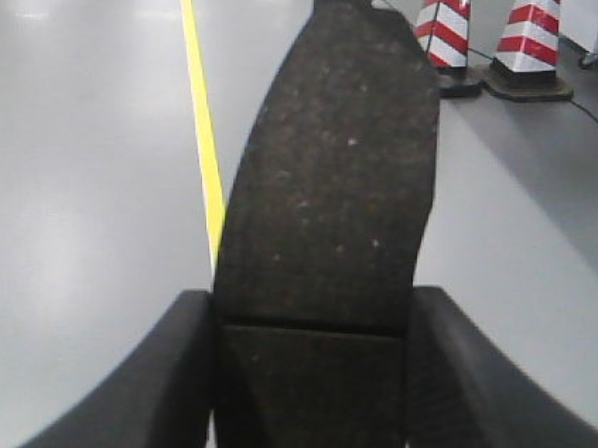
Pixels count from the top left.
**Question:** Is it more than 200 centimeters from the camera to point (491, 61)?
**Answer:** Yes.

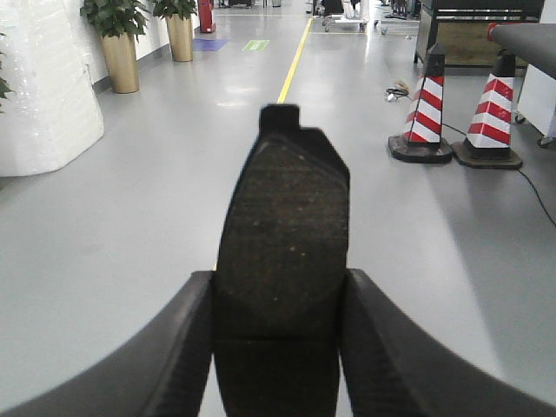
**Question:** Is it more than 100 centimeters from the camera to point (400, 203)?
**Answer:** Yes.

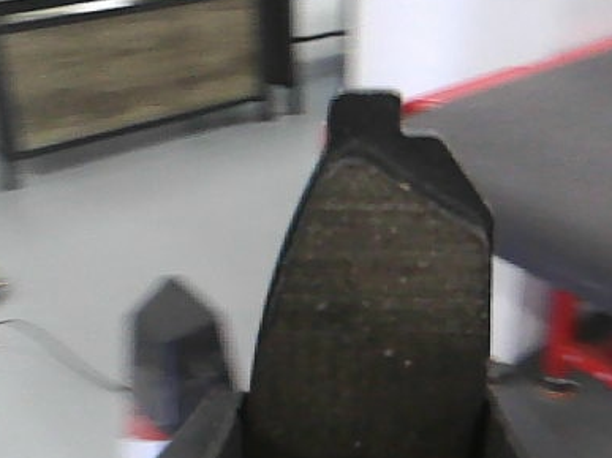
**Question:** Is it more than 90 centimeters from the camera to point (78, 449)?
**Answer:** Yes.

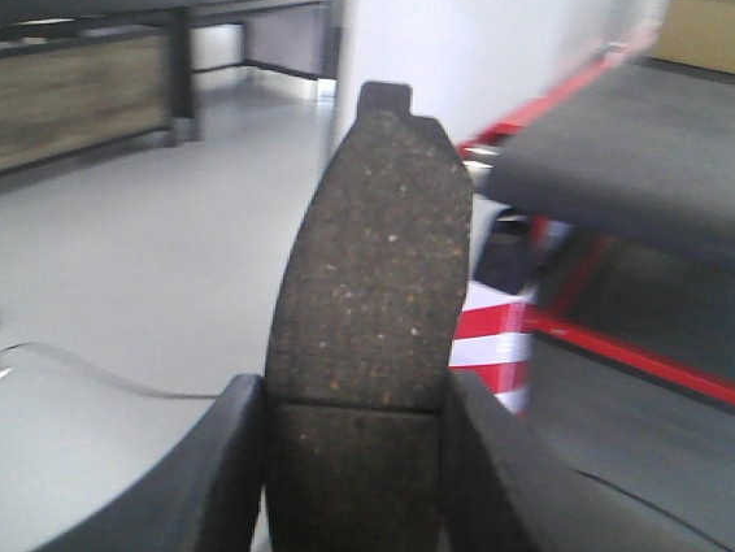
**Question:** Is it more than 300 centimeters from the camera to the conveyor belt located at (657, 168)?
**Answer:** No.

